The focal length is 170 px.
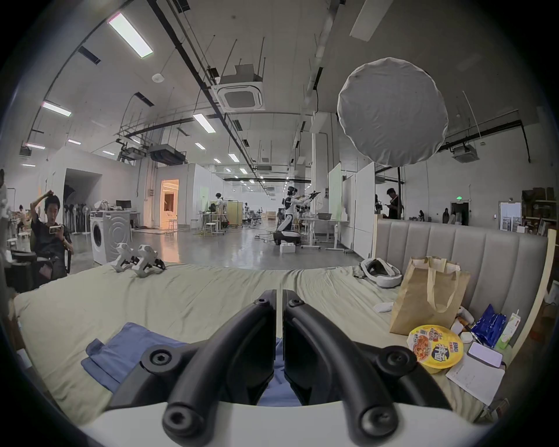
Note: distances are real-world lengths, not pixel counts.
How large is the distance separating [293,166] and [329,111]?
300.8 centimetres

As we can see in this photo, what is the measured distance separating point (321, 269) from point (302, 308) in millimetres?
1054

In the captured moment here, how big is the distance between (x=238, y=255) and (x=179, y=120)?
177.31 inches

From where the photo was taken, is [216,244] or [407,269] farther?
[216,244]

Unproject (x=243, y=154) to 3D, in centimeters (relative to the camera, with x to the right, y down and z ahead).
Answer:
(-163.9, -312.7, 698.4)

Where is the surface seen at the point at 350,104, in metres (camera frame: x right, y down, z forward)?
(0.495, -0.836, 0.892)

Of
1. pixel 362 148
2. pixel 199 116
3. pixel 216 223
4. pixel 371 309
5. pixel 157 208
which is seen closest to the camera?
pixel 371 309

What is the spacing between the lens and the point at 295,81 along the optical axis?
377.4 cm

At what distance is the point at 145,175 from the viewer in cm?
557.9

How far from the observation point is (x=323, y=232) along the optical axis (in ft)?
17.954

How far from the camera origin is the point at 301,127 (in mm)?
6099

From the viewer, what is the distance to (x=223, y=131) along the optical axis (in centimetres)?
592.7

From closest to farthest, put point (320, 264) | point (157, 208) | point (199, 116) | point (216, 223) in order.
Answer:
point (320, 264) < point (199, 116) < point (216, 223) < point (157, 208)

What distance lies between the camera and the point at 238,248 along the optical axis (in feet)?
12.861

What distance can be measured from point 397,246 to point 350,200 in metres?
3.121

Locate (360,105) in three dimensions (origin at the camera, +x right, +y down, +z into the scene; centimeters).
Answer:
(55.7, -82.0, 86.7)

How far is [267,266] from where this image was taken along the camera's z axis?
2.694 metres

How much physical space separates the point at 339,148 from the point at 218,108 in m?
4.631

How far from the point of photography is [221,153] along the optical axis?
7.293 m

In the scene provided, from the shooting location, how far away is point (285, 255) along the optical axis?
3.427m

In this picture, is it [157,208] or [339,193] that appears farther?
[157,208]

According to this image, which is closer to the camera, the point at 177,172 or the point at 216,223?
the point at 216,223

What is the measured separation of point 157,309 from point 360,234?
3.312m
